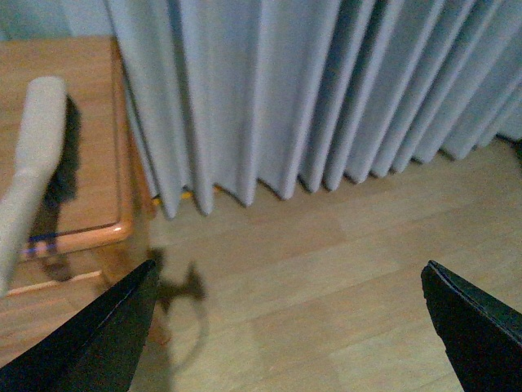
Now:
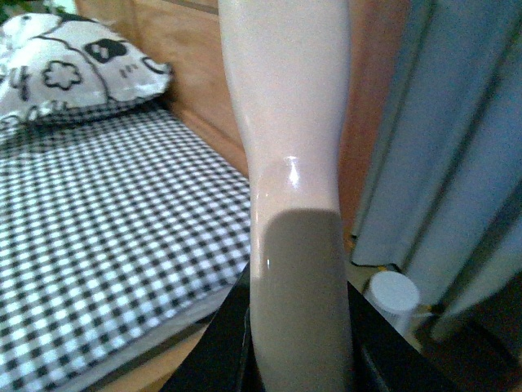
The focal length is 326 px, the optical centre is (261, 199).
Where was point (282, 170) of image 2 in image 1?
moved
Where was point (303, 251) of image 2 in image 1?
moved
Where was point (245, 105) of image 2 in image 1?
moved
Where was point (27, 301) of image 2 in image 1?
out of view
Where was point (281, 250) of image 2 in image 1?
moved
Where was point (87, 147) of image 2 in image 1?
out of view
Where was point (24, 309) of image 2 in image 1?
out of view
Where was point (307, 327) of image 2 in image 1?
moved
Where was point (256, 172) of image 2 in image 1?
moved
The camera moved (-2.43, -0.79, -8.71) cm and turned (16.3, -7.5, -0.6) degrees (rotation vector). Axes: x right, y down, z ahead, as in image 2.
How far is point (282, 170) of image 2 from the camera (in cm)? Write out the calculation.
Same point in image 1: it moved, so can't triangulate
Depth ≈ 8.0 cm
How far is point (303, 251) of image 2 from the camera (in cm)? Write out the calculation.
Same point in image 1: it moved, so can't triangulate
Depth ≈ 7.2 cm
